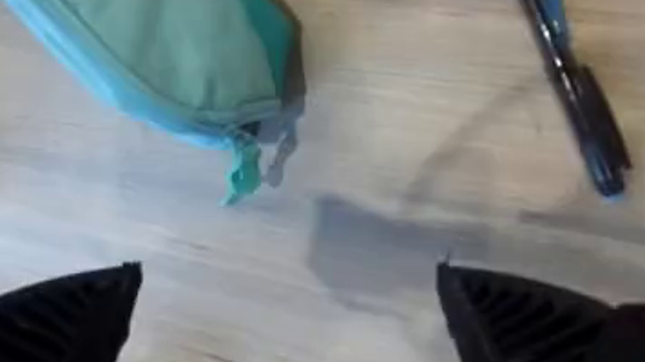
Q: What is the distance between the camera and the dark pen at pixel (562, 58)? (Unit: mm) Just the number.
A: 289
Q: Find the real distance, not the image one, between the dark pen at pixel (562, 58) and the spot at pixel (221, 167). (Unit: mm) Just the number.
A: 172
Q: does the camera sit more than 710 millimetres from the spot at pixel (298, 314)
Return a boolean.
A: false
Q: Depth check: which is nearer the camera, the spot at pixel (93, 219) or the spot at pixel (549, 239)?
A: spot at pixel (549, 239)
